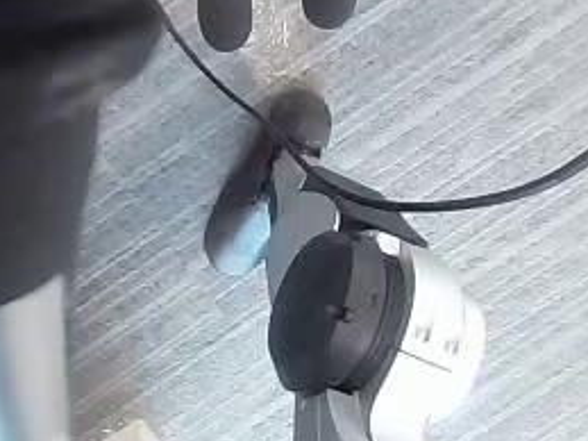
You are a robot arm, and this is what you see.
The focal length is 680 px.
<question>What's the difference between how far the surface at (502, 233) is and how far the surface at (73, 78) is from the camera? Reply in plain English.</question>
<answer>My estimate is 746 millimetres.</answer>
<question>What distance separates the surface at (173, 262) from the camera? Reply in plain English.</question>
<answer>Around 691 millimetres.</answer>
<question>For my depth test, please say which of the surface at (105, 333) and the surface at (298, 337) is the farther object. Reply in plain English.</question>
<answer>The surface at (105, 333), I'd say.</answer>
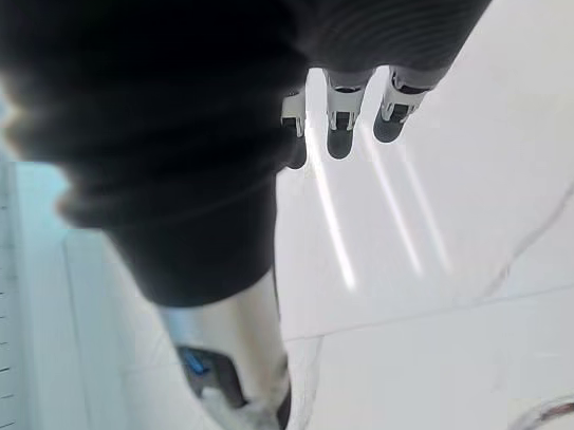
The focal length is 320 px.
<question>What's the difference between how far the surface at (313, 362) is and how far the surface at (405, 391) is from the camera? Reply in plain English.</question>
<answer>My estimate is 98 millimetres.</answer>
<question>What distance separates the surface at (508, 298) from the camera? Reply in plain English.</question>
<answer>Around 426 millimetres.</answer>
<question>For my depth test, please say which of the surface at (407, 368) and the surface at (537, 326) is the farther object. Reply in plain English.</question>
<answer>The surface at (407, 368), I'd say.</answer>
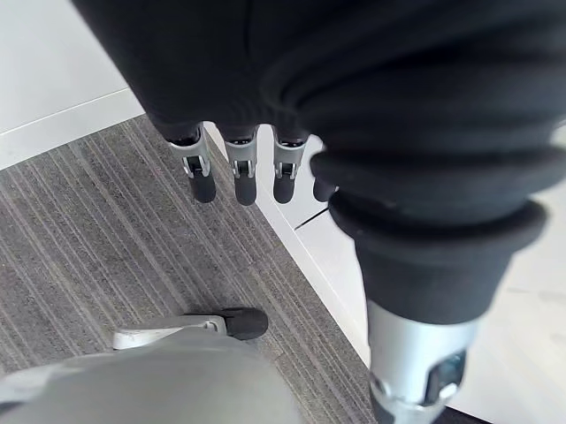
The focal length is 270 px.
<question>What's the difference between how far the surface at (118, 130) is and how far the surface at (223, 351) is from the camera? Reply in plain English.</question>
<answer>My estimate is 320 millimetres.</answer>
<question>What distance separates the surface at (262, 409) from the camera? Reply in plain English.</question>
<answer>Around 176 millimetres.</answer>
<question>For my depth test, please say which of the surface at (277, 236) and the surface at (529, 234) is the farther object. Reply in plain English.</question>
<answer>The surface at (277, 236), I'd say.</answer>
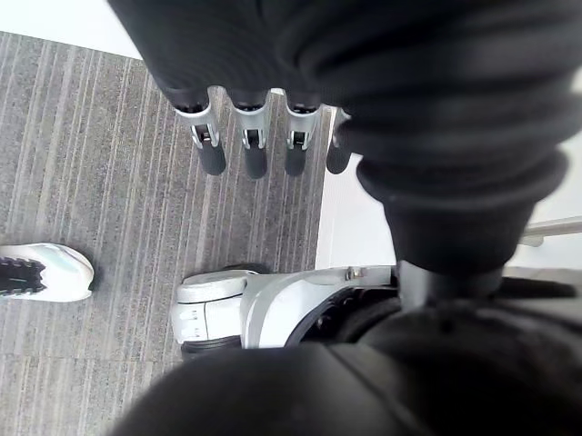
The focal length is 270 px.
<question>What's the difference between how far the surface at (55, 213) is and how far the surface at (500, 252) is from the camera? Reply in plain English.</question>
<answer>My estimate is 423 millimetres.</answer>
<question>What distance separates the surface at (559, 297) from the camera? Reply in plain English.</question>
<answer>Around 72 millimetres.</answer>
<question>For my depth test, please say which of the surface at (260, 79) and the surface at (112, 327) is the farther object. Reply in plain English.</question>
<answer>The surface at (112, 327), I'd say.</answer>
